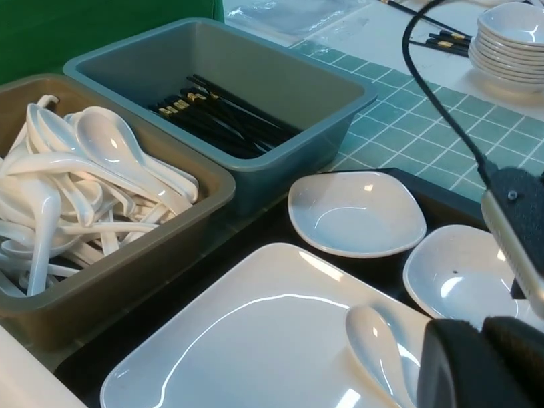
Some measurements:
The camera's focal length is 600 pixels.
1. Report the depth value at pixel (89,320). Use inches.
Maybe 18.8 in.
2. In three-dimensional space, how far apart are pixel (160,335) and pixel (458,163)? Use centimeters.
approx 42.9 cm
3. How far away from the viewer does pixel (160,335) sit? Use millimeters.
The depth is 480 mm.
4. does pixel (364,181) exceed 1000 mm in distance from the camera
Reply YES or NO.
NO
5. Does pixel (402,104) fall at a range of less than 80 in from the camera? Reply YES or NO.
YES
